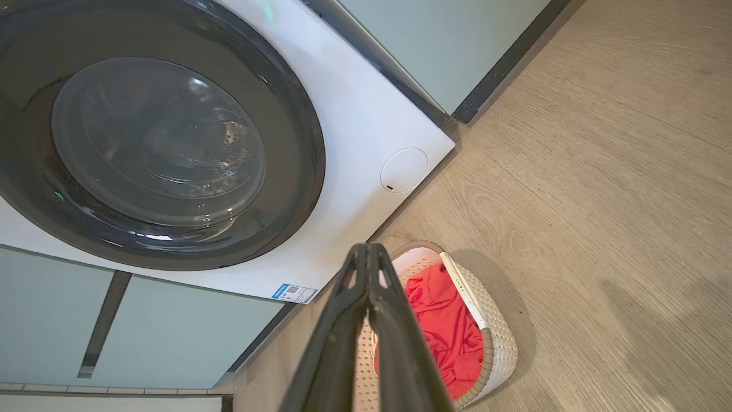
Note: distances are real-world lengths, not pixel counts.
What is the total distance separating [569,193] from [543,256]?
0.361ft

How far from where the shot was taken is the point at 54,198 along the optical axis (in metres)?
0.420

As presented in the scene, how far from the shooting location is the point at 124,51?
1.118 ft

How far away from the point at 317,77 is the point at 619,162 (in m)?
0.479

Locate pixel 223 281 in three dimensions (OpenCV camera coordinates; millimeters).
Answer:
(-336, 187, 679)

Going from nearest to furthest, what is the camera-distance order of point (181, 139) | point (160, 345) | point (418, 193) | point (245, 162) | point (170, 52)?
point (170, 52) < point (181, 139) < point (245, 162) < point (418, 193) < point (160, 345)

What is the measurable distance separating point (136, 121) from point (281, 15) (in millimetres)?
273

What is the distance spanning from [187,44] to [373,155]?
1.138ft

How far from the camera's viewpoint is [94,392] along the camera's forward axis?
862 millimetres

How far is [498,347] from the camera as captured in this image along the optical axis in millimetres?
325

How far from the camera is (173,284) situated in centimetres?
64.9

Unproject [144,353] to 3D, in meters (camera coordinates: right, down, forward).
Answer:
(-0.625, 0.429, 0.786)

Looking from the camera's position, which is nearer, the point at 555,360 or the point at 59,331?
the point at 555,360

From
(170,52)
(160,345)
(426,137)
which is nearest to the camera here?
(170,52)

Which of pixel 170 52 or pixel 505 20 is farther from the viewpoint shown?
pixel 505 20

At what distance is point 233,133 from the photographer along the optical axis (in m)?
0.482

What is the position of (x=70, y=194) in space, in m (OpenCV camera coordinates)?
(-0.469, -0.017, 0.434)

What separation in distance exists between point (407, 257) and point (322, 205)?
0.227 m

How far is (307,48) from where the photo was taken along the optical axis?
1.379ft

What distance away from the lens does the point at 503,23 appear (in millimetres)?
504

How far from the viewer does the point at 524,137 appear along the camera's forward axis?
0.544 metres

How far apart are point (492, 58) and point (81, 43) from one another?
0.634m

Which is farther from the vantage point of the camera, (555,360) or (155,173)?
(155,173)
